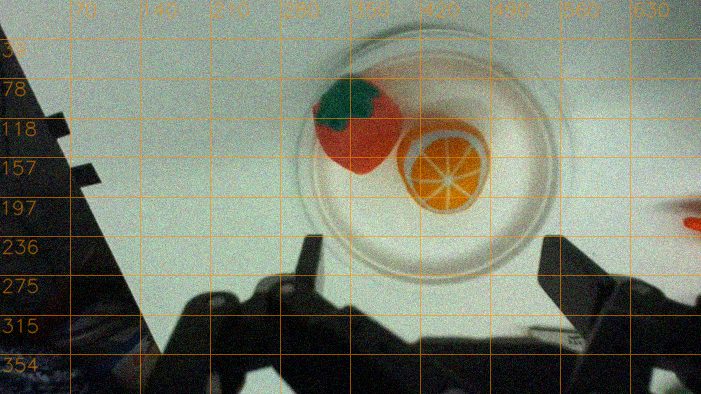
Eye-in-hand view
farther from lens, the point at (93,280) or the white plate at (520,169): The point at (93,280).
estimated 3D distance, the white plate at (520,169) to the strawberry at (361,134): 11.0 centimeters.
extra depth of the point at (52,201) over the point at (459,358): 127.2 centimeters.
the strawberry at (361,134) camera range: 22.8 centimeters.
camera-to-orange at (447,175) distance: 22.7 centimeters.
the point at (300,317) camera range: 10.1 centimeters.
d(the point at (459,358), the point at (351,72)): 21.1 centimeters.
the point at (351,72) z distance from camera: 26.2 centimeters.
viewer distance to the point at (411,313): 32.1 centimeters.
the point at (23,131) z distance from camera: 127.7 centimeters.
